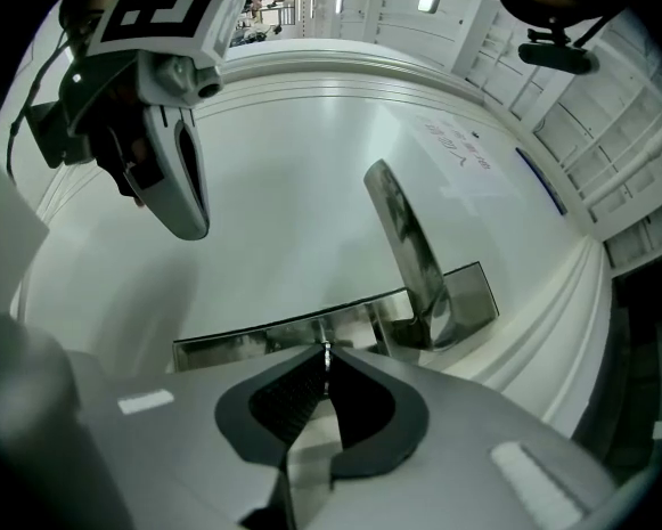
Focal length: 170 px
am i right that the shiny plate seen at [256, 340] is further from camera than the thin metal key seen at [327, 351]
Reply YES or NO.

YES

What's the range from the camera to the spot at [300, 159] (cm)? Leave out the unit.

20.7

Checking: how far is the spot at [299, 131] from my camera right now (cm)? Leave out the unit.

23.1

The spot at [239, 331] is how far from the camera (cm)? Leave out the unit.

13.4

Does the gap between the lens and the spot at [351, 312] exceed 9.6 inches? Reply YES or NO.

NO

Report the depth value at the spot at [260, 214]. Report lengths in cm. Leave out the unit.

17.4

